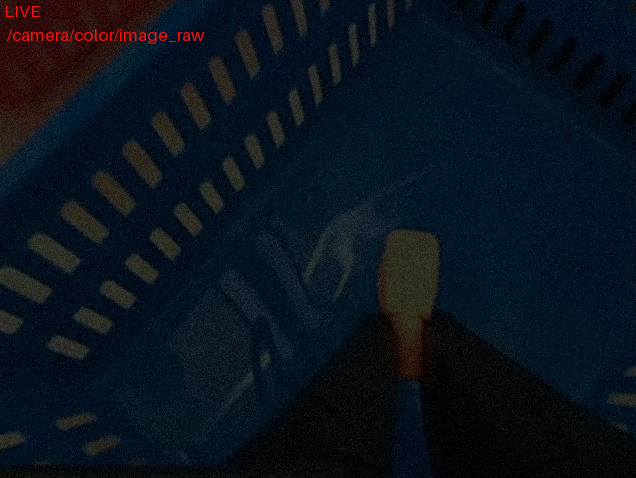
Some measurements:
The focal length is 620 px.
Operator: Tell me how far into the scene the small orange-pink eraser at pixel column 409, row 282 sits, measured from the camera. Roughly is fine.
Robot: About 11 centimetres
